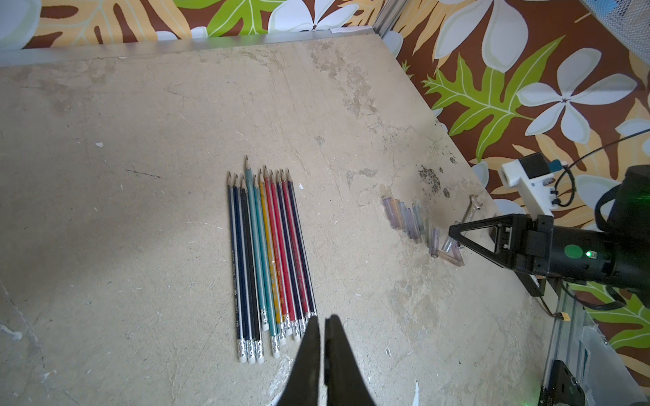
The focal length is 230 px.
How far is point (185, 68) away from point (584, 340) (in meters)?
0.874

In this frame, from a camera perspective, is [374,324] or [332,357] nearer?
[332,357]

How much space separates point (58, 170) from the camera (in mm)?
206

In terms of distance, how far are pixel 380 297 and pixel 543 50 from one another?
1.700ft

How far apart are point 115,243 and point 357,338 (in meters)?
0.267

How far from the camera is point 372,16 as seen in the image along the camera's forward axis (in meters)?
0.563

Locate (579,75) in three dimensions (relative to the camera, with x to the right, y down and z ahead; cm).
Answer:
(45.1, -20.7, 40.1)

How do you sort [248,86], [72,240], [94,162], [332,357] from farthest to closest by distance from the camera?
[248,86]
[94,162]
[72,240]
[332,357]

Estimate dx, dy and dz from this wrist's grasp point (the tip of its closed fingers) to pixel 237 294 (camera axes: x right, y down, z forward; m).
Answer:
(-0.087, 0.038, 0.136)

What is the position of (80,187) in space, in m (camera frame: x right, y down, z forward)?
(-0.223, -0.011, 0.209)

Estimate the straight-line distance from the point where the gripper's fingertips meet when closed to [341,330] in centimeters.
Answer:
1.3

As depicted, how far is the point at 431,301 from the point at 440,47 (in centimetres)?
53.3

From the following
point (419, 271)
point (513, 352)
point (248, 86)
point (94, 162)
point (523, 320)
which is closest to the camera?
point (94, 162)

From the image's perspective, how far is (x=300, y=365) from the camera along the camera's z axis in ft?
0.224

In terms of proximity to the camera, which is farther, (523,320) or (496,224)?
(523,320)

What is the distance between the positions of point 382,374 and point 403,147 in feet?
1.143

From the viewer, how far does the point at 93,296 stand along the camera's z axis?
0.188 meters

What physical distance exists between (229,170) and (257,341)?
0.584ft

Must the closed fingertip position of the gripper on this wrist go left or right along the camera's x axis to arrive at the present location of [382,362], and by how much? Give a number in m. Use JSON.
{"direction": "right", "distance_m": 0.071}

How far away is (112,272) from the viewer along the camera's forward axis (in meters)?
0.198

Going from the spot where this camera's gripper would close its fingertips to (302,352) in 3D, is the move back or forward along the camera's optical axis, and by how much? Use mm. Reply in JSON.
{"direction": "back", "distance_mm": 22}

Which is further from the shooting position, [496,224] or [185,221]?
[496,224]

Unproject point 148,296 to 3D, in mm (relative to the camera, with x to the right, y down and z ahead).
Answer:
(-156, 80, 203)

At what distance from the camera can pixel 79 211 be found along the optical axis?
0.203 metres

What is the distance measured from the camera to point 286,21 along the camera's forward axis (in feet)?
1.384

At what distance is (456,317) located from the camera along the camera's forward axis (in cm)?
35.2

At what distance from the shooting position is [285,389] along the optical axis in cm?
6.1
